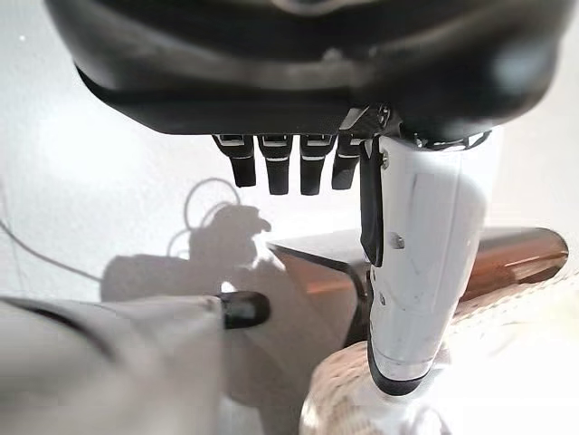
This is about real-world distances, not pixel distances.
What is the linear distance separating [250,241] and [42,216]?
0.351m

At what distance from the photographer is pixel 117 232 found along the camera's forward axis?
20.53 inches

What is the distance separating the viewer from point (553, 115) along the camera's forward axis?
0.729 m

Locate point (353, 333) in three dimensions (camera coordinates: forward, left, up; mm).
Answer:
(260, -50, -105)

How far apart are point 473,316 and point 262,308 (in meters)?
0.408

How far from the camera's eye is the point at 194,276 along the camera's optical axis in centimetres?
54.3

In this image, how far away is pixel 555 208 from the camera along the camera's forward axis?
2.292 ft

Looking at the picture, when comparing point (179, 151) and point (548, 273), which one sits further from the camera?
point (179, 151)

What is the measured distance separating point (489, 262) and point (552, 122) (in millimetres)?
662

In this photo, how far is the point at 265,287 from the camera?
572 millimetres

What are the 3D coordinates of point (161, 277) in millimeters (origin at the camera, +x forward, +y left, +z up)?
(529, 242, -114)

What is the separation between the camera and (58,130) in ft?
1.710

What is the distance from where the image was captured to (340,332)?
59.6 centimetres

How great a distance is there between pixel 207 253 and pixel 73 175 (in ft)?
0.875

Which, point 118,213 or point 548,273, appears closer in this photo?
point 548,273

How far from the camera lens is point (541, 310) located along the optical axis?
0.254 m

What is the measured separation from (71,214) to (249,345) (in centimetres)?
39.0

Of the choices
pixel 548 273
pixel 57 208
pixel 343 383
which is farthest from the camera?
pixel 57 208

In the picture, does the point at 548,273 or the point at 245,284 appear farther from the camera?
the point at 245,284

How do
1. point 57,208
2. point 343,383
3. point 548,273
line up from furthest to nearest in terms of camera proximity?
1. point 57,208
2. point 548,273
3. point 343,383

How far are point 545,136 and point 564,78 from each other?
0.180m

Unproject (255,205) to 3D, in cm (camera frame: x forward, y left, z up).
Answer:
(58.4, 8.1, 1.7)

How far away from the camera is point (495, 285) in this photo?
0.994 feet
